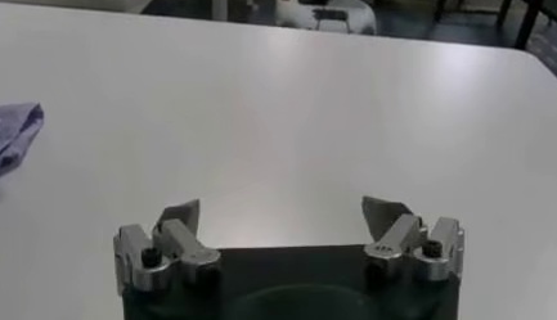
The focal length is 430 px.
Q1. Which would the camera see as farther away: the point at 19,291 or the point at 286,222? Tell me briefly.
A1. The farther one is the point at 286,222.

Q2. Which one is more distant from the lens: the point at 81,279 or the point at 347,68? Tell me briefly.
A2. The point at 347,68 is the more distant one.

Q3. Looking at this photo, what's the depth of the point at 237,126? Tell me briefly.
A3. Close to 39.6 cm.

Q4. Camera distance of the point at 153,80? Tell me briefly.
A4. Depth: 45.6 cm.

